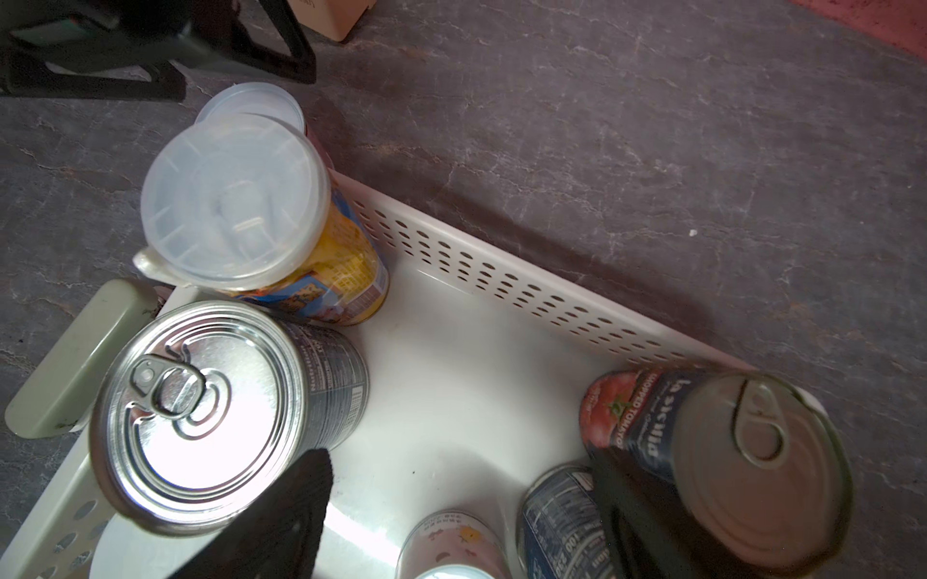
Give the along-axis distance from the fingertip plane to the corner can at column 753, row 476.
2.6 centimetres.

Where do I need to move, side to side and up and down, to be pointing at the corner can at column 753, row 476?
12.2 centimetres to the right and 4.0 centimetres down.

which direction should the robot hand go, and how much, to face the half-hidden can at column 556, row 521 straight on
5.2 centimetres to the right and 9.5 centimetres down.

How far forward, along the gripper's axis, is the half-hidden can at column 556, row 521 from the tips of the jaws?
4.0 centimetres.

